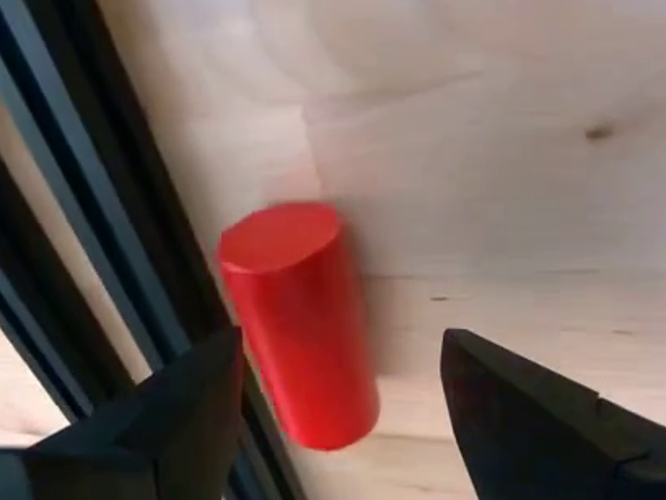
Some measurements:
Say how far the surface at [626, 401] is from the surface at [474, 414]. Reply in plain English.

Estimated: 7.1 cm.

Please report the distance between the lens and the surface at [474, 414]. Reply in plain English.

9.0 cm.

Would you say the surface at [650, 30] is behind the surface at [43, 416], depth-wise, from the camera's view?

no

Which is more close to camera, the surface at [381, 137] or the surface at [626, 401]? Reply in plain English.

Should be the surface at [381, 137].

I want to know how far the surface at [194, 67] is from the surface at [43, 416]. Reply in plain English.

About 19.8 cm.

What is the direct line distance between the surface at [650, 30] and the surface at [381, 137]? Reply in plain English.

About 4.9 cm apart.

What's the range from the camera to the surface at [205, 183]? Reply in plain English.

I'd say 13.4 cm.

